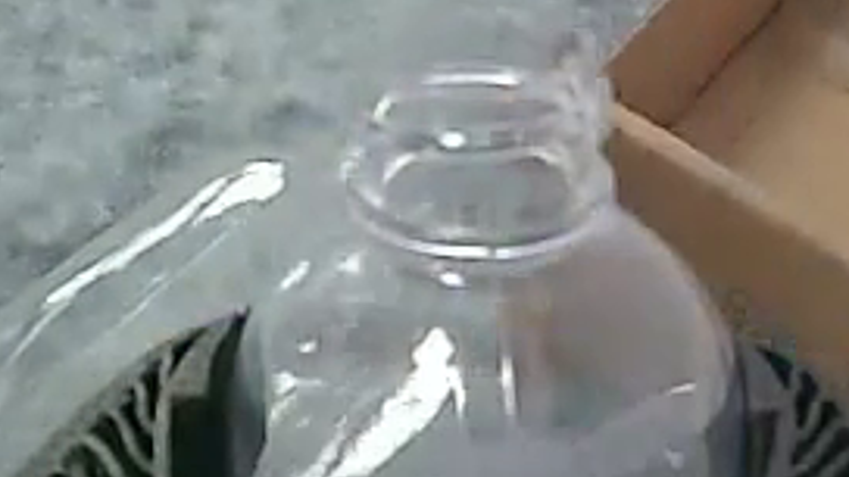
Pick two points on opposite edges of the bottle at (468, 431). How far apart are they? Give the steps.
Actual size ≈ 4.2 cm
Endpoints: (241, 431), (741, 431)
Apparent size = 741 − 241 = 500 px
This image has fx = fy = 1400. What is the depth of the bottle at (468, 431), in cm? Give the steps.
Distance from the camera = focal length × actual size / apparent size = 1400 × 4.2 / 500 = 11.8 cm
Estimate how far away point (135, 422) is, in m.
0.11
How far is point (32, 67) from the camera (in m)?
0.29
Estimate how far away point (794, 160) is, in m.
0.31
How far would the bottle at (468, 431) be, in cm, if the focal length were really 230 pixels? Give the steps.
Distance from the camera = focal length × actual size / apparent size = 230 × 4.2 / 500 = 1.9 cm
